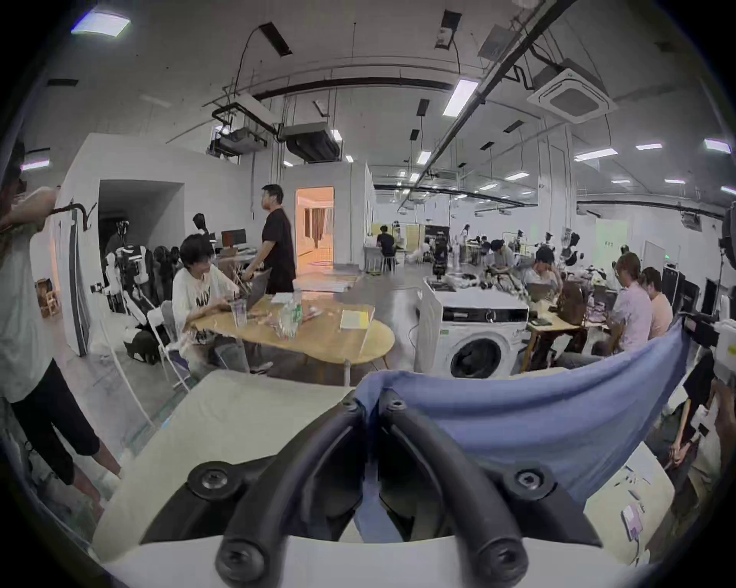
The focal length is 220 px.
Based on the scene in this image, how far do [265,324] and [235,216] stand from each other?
16.075 ft

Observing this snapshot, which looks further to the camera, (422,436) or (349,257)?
(349,257)

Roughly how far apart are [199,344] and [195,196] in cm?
392.3

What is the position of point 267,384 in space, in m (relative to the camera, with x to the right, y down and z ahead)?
(-0.454, 0.405, 0.866)

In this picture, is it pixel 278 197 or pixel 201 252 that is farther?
pixel 278 197

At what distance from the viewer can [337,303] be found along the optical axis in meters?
1.403

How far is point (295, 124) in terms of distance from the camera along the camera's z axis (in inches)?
178.74

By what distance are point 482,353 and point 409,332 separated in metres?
1.536

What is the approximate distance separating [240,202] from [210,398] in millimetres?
5472

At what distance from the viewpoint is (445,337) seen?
116.2 centimetres

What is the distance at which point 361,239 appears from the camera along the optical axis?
5927 mm

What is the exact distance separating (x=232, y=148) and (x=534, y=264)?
20.747 ft

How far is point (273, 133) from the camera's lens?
3949mm

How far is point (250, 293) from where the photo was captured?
3.717 ft

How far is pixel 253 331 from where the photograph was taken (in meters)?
0.986

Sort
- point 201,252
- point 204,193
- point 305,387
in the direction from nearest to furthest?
point 305,387 → point 201,252 → point 204,193

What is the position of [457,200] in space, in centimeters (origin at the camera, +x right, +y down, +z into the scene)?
(302.4, -321.6, 663.2)

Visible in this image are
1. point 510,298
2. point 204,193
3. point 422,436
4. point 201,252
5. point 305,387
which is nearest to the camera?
point 422,436

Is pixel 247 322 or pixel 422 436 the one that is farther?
pixel 247 322

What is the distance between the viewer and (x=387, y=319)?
3.115 m

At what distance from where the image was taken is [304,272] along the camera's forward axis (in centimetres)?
563.3

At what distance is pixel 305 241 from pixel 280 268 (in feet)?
14.715

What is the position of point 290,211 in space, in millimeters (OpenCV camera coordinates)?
(-2171, -2323, 5587)
